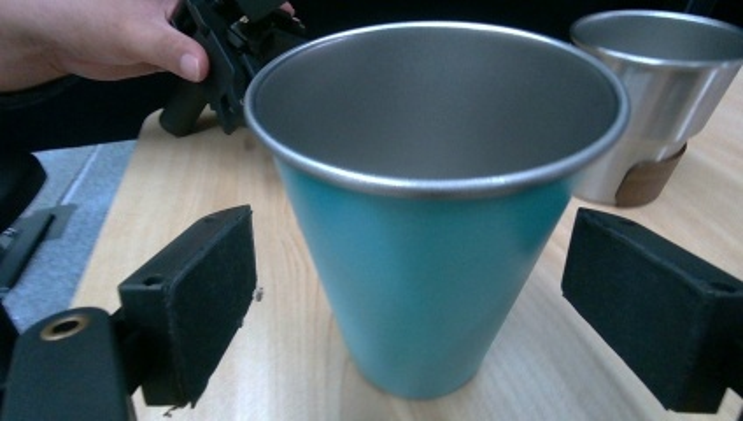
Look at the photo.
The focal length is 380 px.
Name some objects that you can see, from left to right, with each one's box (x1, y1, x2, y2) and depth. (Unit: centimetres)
teal metal cup: [245, 23, 627, 398]; 14.5 cm
silver metal cup: [571, 11, 743, 207]; 15.9 cm

